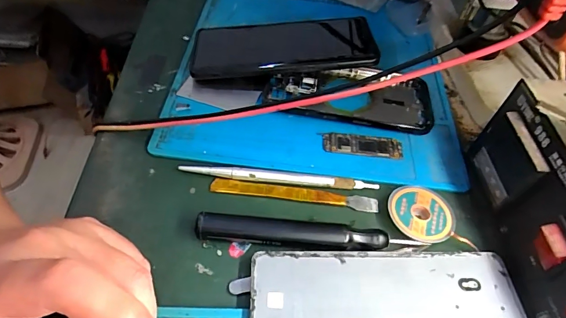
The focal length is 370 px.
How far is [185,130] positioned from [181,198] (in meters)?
0.062

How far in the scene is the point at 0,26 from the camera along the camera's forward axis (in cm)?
114.7

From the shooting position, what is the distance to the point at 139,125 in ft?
0.912

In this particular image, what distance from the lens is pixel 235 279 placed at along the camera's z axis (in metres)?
0.228

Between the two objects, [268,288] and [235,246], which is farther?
[235,246]

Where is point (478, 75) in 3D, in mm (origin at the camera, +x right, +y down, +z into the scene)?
(178, -77, 338)

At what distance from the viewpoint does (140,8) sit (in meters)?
1.199

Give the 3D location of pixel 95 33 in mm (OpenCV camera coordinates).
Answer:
(-680, -456, 1344)

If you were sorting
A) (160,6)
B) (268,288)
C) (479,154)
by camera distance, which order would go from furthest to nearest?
(160,6) > (479,154) > (268,288)

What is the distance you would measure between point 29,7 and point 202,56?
4.253ft

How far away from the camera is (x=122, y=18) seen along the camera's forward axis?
126.9cm

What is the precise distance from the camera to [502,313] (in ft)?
0.720

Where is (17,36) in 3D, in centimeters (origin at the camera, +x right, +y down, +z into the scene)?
(-81.7, -37.5, 113.7)

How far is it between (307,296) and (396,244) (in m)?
0.071

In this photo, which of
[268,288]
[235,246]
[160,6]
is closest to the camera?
[268,288]

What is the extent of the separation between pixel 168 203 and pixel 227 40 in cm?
18.3

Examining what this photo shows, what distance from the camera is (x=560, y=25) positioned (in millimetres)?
167

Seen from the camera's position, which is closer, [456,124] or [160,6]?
[456,124]

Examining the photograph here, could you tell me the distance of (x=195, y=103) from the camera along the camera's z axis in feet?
1.040

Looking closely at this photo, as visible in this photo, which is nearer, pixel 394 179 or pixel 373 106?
pixel 394 179

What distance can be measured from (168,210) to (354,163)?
0.142 m

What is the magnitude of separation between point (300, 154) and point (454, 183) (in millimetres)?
122

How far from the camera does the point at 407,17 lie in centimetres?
41.0
